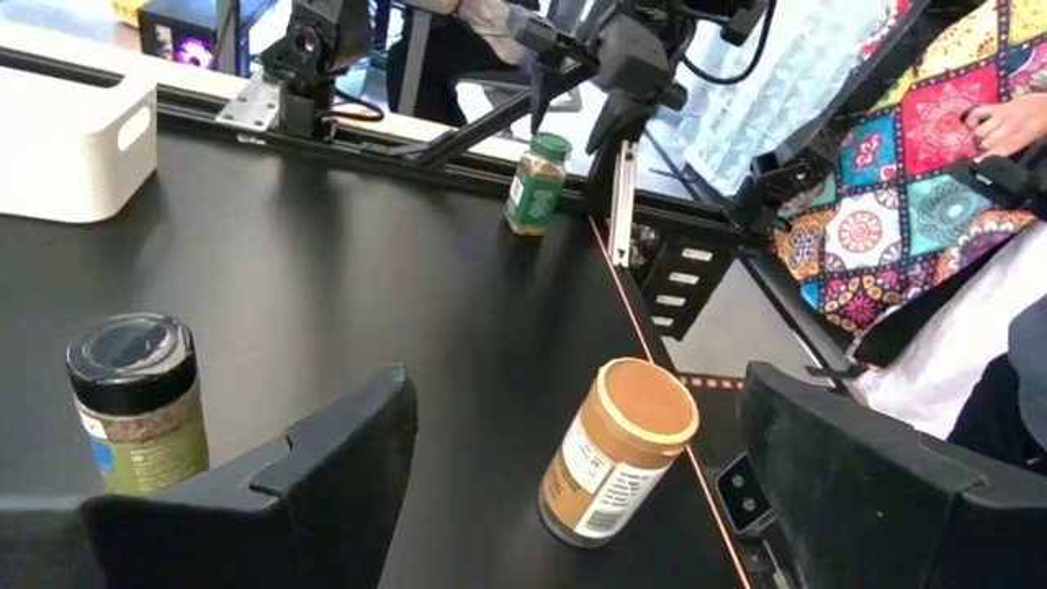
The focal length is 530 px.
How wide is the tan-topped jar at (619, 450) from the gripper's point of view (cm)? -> 5.6
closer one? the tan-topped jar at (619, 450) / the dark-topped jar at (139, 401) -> dark-topped jar
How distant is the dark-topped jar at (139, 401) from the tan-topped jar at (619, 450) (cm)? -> 21.8
